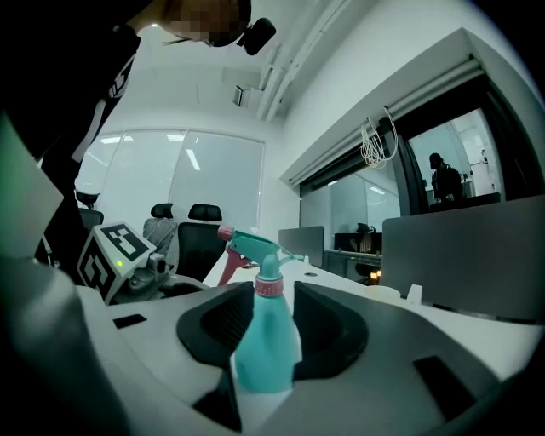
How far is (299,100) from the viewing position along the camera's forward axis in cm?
134.5

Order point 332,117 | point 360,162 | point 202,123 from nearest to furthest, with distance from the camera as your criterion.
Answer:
point 332,117 < point 360,162 < point 202,123

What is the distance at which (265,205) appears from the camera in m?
1.688

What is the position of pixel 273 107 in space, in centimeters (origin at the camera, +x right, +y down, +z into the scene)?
(-0.2, -161.5, 150.9)

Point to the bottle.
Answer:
(266,341)

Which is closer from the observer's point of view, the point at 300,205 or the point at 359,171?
the point at 359,171

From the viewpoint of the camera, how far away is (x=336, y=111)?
0.725 meters

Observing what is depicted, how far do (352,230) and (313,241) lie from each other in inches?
31.07

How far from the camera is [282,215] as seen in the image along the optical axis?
5.746 feet

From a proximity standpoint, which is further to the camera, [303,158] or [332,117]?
[303,158]

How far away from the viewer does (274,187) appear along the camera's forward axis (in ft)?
5.730

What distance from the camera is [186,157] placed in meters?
1.399

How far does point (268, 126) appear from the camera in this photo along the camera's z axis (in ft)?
5.874

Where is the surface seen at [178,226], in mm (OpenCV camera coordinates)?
(-924, 58, 1084)

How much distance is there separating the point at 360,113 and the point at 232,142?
1582 millimetres

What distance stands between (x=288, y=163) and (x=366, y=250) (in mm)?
1342

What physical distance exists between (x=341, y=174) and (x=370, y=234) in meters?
0.743

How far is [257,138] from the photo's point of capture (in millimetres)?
1713
